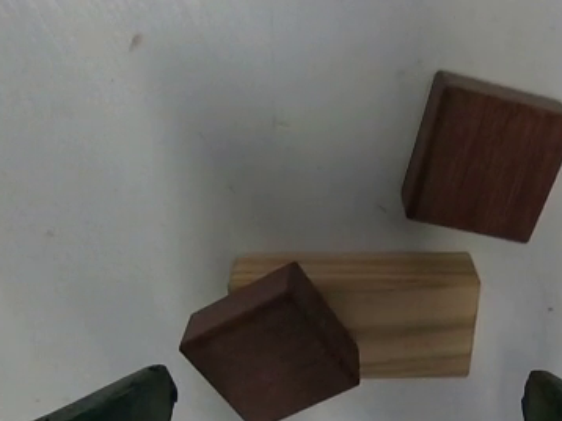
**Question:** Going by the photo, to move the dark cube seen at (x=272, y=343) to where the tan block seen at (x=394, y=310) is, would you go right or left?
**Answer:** right

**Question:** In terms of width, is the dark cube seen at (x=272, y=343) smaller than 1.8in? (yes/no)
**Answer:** yes

